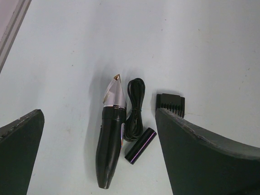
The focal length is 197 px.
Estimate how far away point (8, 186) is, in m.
0.09
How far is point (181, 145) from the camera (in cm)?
10.3
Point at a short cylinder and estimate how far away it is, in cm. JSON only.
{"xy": [141, 145], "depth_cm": 31.6}
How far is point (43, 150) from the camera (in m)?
0.34
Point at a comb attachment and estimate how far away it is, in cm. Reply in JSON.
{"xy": [170, 103], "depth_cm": 34.1}
